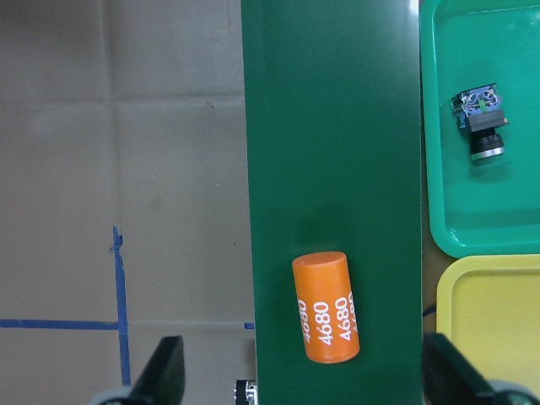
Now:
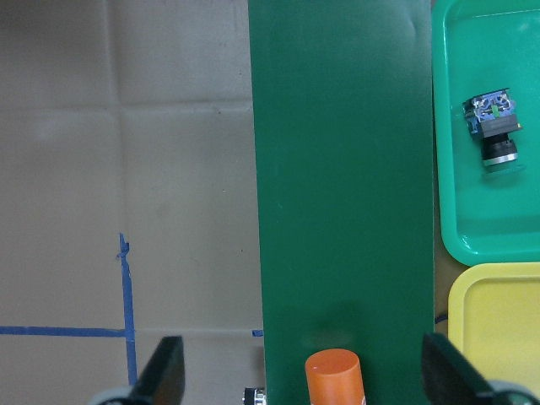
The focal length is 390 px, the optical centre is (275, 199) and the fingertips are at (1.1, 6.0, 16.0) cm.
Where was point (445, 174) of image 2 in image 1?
[434, 167]
